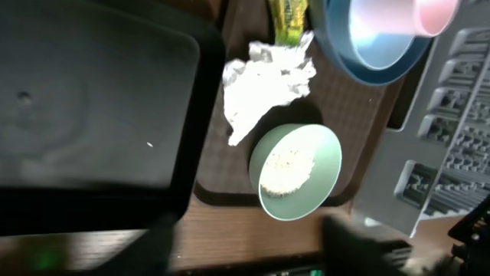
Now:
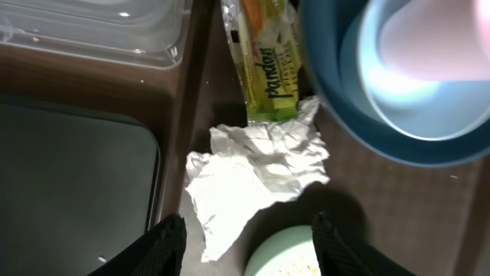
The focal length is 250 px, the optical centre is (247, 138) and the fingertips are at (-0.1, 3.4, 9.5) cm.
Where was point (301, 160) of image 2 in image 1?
[300, 75]
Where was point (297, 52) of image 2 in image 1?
out of view
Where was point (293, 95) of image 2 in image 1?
[300, 27]
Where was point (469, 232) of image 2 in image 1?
[371, 135]
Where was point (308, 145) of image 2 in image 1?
[304, 65]
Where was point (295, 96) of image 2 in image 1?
[301, 29]
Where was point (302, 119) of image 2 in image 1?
[302, 47]
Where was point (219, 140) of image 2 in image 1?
[254, 54]
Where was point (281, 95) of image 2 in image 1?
[292, 26]
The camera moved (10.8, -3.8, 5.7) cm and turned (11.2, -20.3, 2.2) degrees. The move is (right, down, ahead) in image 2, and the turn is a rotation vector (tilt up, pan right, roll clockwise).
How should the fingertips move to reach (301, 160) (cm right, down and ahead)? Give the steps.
In image 1: (300, 75)
Lens distortion: small
Without the rotation = (300, 75) rotated by (-11.2, 20.3, -2.2) degrees = (399, 116)
Disparity in x = 399 − 301 = 98 px
Pixels from centre = 399 − 247 = 152 px
Depth = (focal length × move right − pixels from centre × move ahead) / disparity = (250 × 10.8 − 152 × 5.7) / 98 = (2700 − 866.4) / 98 = 1833.6 / 98 = 18.7 cm
Right of the camera = (x − centre x) × depth / focal length = (301 − 247) × 18.7 / 250 = 4.0 cm
Down from the camera = (y − centre y) × depth / focal length = (160 − 138) × 18.7 / 250 = 1.6 cm
Offset = (right, down, depth) − fingertips = (4.0, 1.6, 18.7) − (-0.1, 3.4, 9.5) = (4.1, -1.8, 9.2) cm
Would the fingertips close on that exact spot? no
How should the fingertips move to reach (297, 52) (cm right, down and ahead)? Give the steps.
In image 1: out of view, so can't triangulate
Depth by eye ≈ 18.6 cm
Right of the camera = (x − centre x) × depth / focal length = (297 − 247) × 18.6 / 250 = 3.7 cm
Down from the camera = (y − centre y) × depth / focal length = (52 − 138) × 18.6 / 250 = -6.4 cm
Offset = (right, down, depth) − fingertips = (3.7, -6.4, 18.6) − (-0.1, 3.4, 9.5) = (3.8, -9.8, 9.1) cm
Would the fingertips close on that exact spot? no
